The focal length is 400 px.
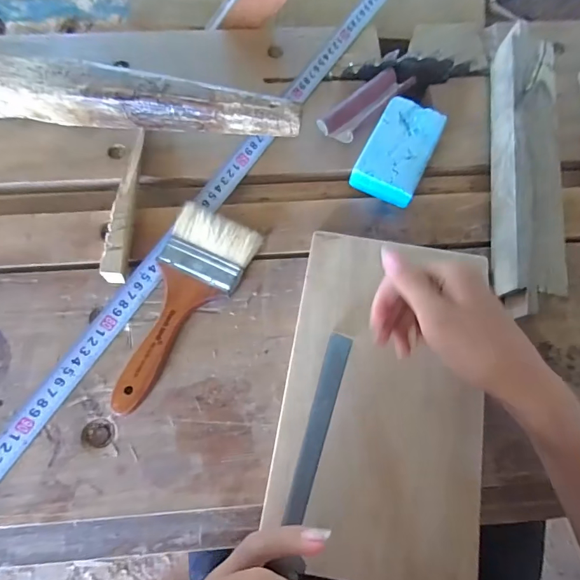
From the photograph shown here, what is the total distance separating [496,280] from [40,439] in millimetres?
403

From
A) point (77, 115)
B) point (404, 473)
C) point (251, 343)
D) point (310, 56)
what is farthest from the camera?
point (310, 56)

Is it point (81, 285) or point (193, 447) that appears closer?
point (193, 447)

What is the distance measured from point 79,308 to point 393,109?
1.145ft

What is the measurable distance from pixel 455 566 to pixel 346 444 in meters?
0.113

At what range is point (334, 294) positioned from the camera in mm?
345

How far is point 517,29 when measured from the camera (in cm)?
40.9

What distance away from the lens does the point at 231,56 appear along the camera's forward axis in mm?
440

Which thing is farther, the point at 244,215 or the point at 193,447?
the point at 244,215

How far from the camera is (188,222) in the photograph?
360 millimetres

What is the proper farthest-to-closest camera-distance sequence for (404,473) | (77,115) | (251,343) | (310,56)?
1. (310,56)
2. (77,115)
3. (251,343)
4. (404,473)

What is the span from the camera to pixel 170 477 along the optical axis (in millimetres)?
310

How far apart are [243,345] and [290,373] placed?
50 mm

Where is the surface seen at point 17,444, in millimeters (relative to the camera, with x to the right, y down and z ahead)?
(-214, 121, 312)

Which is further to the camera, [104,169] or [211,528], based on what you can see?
[104,169]

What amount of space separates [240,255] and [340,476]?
0.199 meters

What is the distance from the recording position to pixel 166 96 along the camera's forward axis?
361 millimetres

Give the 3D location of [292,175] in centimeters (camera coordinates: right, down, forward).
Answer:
(0.2, -11.7, 40.7)

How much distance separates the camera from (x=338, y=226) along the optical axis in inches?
14.94

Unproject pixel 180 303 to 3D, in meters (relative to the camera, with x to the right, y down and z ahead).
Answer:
(-0.094, 0.012, 0.341)

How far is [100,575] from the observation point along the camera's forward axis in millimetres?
1040

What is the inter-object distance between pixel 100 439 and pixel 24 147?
0.302m

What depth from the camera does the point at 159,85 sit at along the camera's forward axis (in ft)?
1.188
